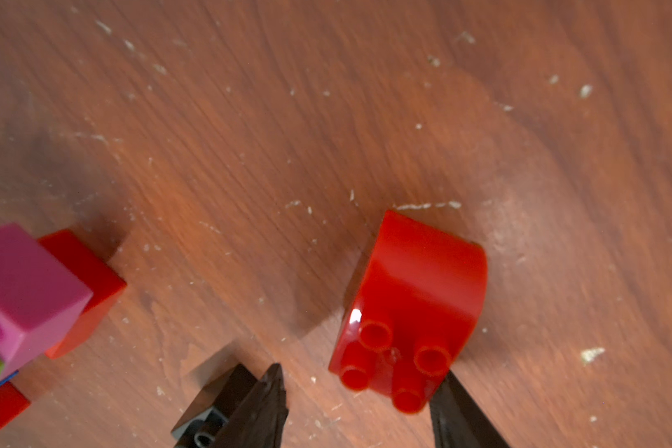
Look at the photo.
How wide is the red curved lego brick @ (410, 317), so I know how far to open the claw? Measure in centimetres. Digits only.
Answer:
3.1
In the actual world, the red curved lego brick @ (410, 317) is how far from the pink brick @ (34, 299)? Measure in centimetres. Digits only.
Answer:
11.3
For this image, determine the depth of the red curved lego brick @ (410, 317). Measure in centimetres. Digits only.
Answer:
7.4
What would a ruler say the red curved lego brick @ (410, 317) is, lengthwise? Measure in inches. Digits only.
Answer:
2.0
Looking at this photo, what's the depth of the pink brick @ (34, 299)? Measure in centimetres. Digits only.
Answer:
8.5
